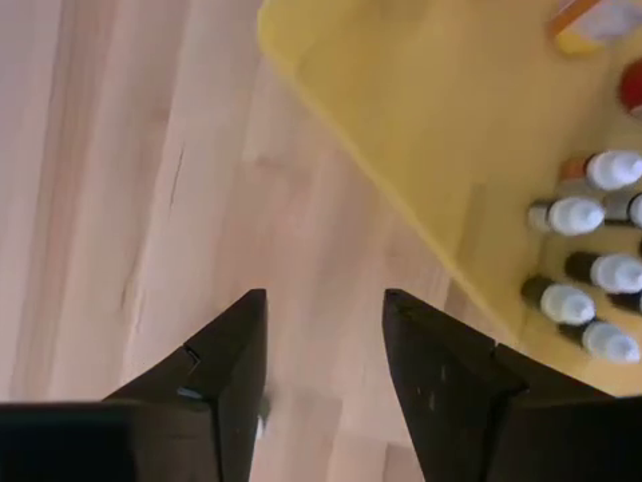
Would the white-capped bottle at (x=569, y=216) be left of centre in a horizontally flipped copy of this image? Yes.
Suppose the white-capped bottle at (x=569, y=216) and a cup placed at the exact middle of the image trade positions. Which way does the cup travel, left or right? Right.
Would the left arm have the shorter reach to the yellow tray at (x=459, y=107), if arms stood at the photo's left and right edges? No.
